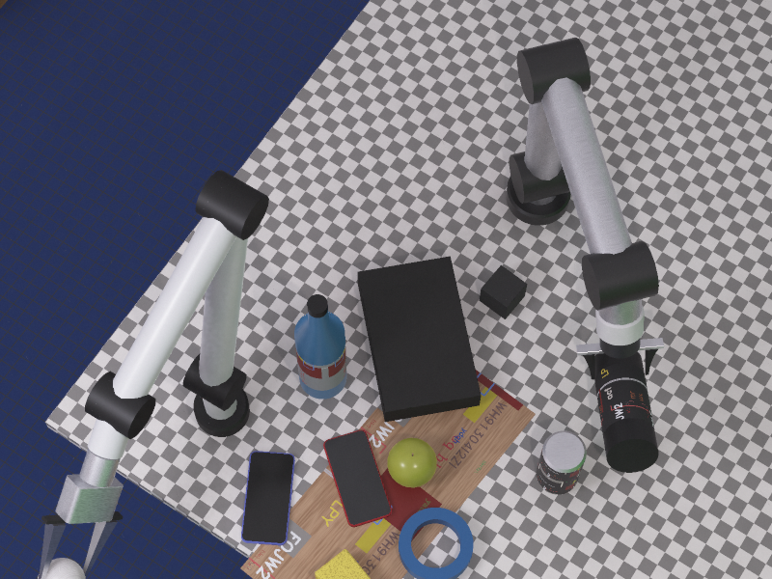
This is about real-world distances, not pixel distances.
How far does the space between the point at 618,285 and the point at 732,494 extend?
1.510ft

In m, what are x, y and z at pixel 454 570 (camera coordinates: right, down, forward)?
(0.104, 0.424, 2.643)

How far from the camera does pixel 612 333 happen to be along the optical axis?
2.546m

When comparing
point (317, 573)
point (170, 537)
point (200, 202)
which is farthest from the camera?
point (170, 537)

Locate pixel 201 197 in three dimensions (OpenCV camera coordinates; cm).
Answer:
(-23.8, -11.9, 225.7)

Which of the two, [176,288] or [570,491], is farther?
[570,491]

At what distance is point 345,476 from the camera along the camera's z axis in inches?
106.96

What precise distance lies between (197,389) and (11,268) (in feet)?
4.394

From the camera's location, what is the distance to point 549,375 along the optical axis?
2.793m

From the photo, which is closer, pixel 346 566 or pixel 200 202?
pixel 200 202

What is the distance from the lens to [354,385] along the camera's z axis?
278.5 cm

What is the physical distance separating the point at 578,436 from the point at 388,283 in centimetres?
40.5

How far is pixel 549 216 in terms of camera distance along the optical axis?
2868mm

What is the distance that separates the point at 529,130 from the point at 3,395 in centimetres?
151.2

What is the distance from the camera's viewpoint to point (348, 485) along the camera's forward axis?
106.72 inches

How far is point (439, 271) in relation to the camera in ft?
9.217

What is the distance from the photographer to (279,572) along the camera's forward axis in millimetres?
2665
